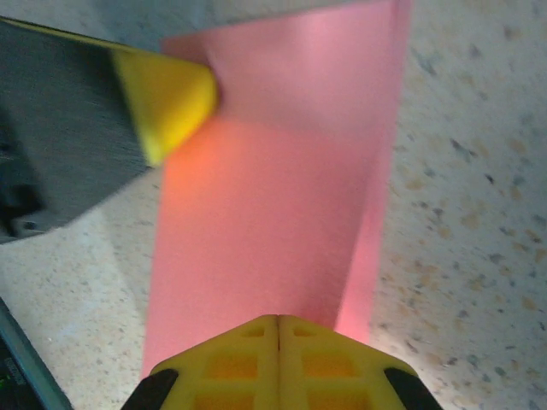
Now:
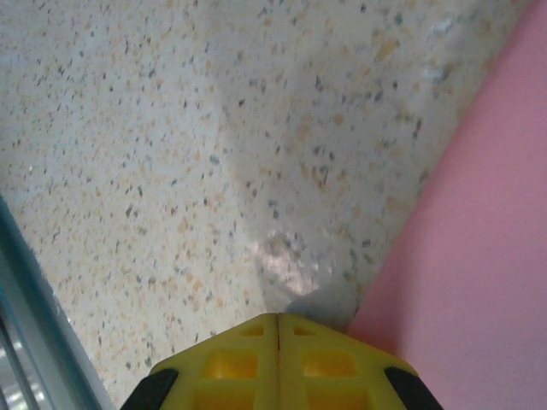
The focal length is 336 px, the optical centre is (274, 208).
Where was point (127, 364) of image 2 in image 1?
out of view
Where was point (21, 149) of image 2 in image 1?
[43, 327]
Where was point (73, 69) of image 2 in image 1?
[53, 279]
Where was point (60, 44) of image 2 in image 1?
[44, 264]
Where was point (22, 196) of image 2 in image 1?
[51, 357]
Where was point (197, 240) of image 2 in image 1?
[128, 374]
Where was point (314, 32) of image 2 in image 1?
[134, 264]
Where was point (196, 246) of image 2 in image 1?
[128, 378]
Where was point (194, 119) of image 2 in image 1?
[108, 308]
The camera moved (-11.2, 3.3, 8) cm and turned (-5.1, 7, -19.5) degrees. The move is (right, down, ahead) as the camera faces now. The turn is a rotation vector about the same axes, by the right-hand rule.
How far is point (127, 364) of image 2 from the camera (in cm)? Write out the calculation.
Match in image 1: out of view, so can't triangulate
Depth by eye ~ 13.3 cm
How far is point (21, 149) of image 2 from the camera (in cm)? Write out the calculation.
Match in image 1: (43, 327)
Lens distortion: small
Corrected for the turn = (43, 327) rotated by (5.1, -7, 19.5) degrees = (-43, 208)
Disparity in x = -43 - 21 = -64 px
Pixels from centre = -43 - 274 = -317 px
Depth = (focal length * move right - pixels from centre * move ahead) / disparity = (336 * (-11.2) - (-317) * 8) / (-64) = (-3763.2 - (-2536)) / (-64) = -1227.2 / (-64) = 19.2 cm
